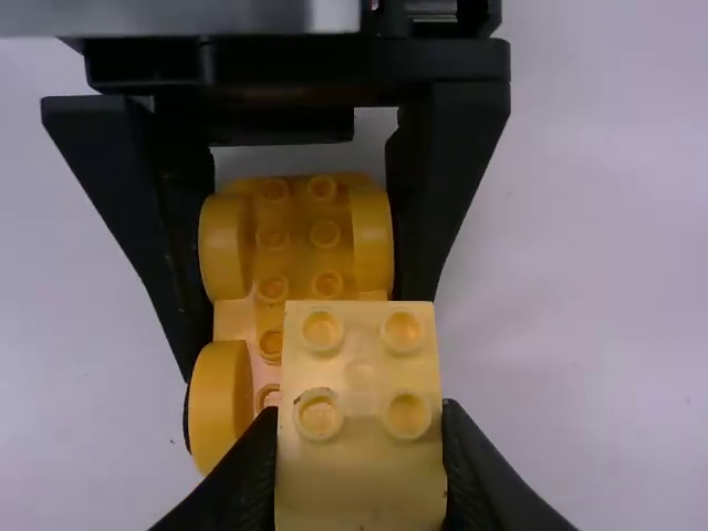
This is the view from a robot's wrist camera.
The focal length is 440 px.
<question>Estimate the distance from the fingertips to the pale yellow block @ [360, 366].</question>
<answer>That's about 1.6 centimetres.</answer>
